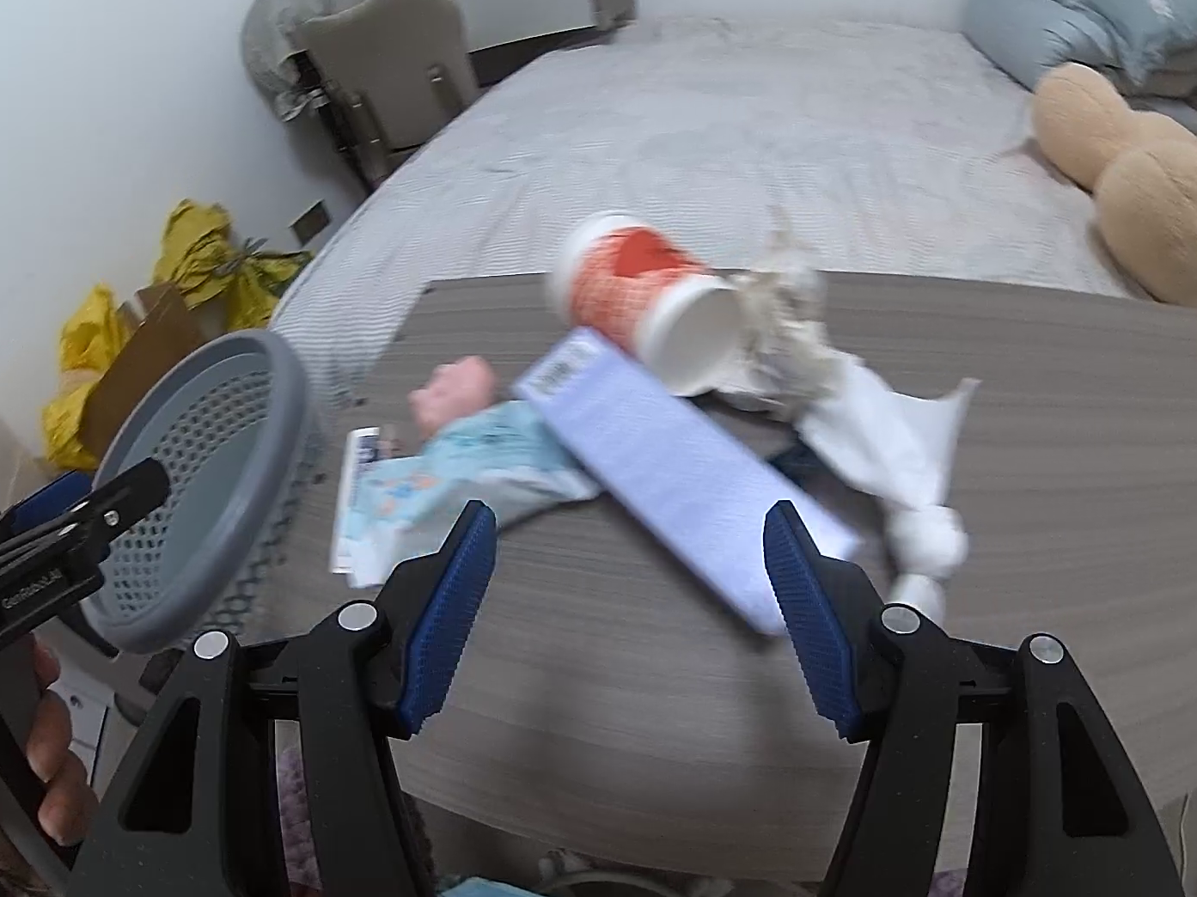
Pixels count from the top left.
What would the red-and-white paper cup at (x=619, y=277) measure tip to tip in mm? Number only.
98
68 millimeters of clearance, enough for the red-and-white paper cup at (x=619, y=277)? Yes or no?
yes
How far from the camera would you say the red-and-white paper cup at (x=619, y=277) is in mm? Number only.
225
